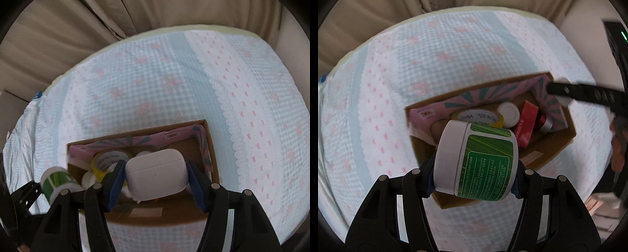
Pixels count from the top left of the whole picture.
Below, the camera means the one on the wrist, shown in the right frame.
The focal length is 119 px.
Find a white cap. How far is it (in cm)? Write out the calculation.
Position in the image: (509, 113)
Edge pixels: (503, 102), (514, 126)
Size in the image = √((514 - 503)² + (126 - 102)²) = 26 px
Physical size ≈ 5.5 cm
Distance = focal length × physical size / size in the image = 119 × 5.5 / 26 = 25.2 cm
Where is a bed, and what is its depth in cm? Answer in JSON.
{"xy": [376, 97], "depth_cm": 25.4}
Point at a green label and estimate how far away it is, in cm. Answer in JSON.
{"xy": [476, 162], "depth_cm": 7.0}
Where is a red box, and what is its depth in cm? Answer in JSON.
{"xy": [526, 124], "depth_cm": 24.4}
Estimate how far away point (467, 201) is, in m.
0.145
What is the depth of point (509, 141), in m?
0.080
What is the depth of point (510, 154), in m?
0.073
